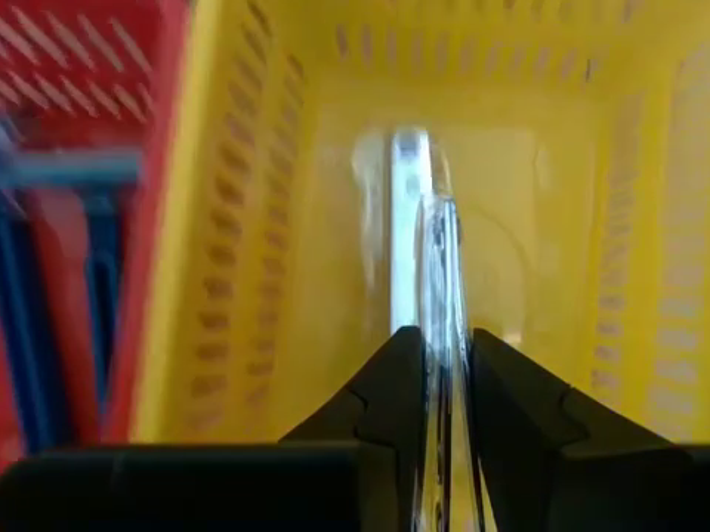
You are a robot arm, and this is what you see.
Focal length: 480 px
Not the pixel distance, the real one: how far is the surface at (x=516, y=36) from the surface at (x=351, y=296)?
a: 2 in b: 6 in c: 1 in d: 3 in
d

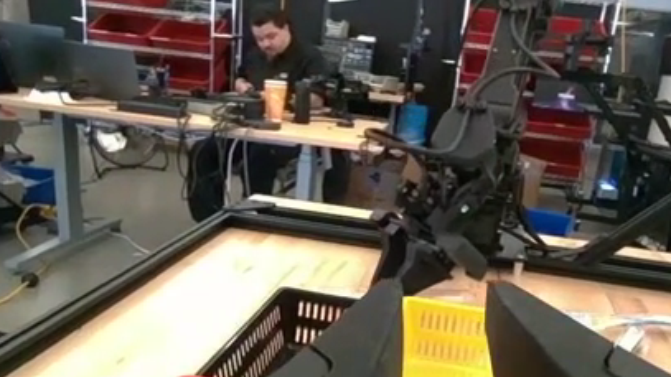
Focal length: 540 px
Not the pixel distance, the real one: how far is the surface at (x=150, y=15) from the surface at (x=310, y=162)?
a: 306 in b: 142 in
b

